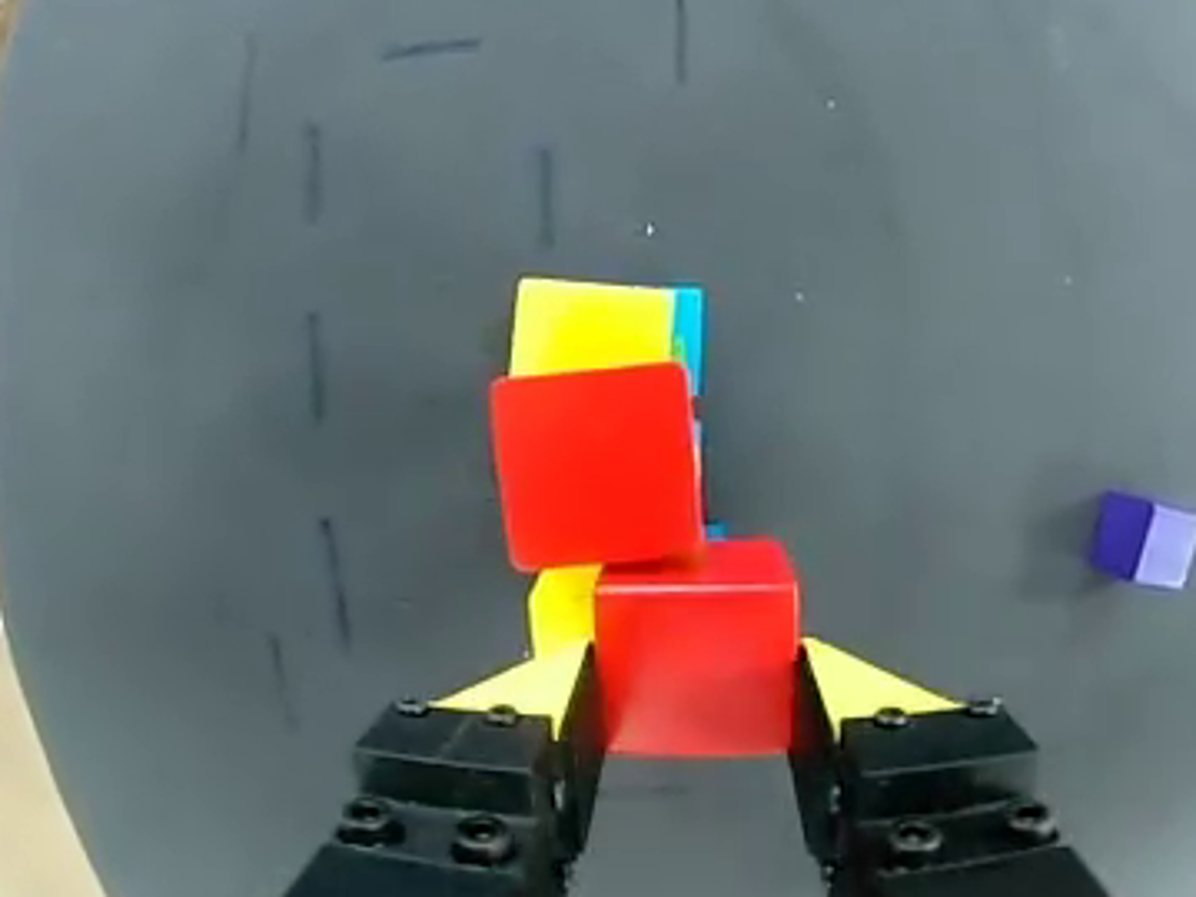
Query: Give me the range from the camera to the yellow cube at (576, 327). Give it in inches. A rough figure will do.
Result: It's 5 inches away.
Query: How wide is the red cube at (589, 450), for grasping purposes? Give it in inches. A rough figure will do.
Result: I'd say 1 inch.
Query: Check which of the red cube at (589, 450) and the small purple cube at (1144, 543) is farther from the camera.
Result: It's the small purple cube.
